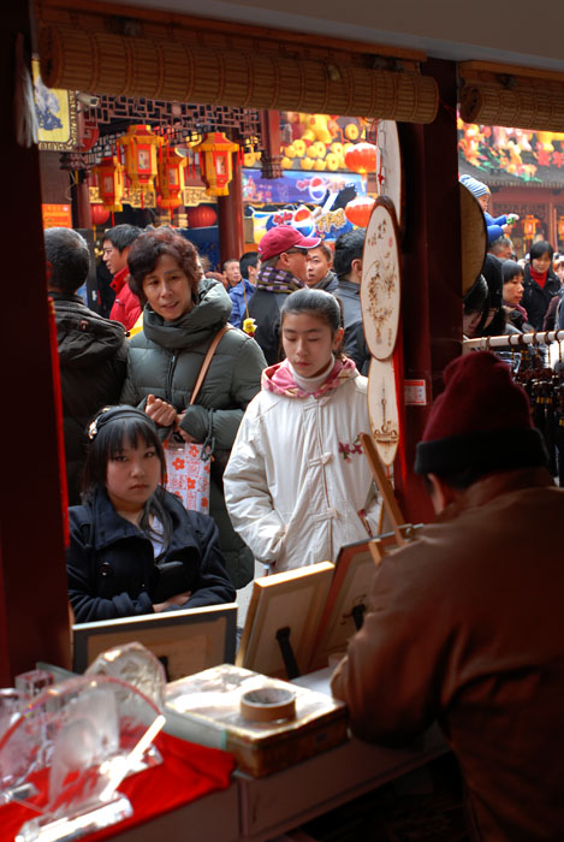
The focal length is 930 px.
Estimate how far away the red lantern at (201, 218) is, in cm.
1133.6
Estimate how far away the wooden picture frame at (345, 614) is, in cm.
182.1
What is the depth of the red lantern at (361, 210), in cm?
710.0
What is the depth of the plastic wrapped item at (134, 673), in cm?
140.3
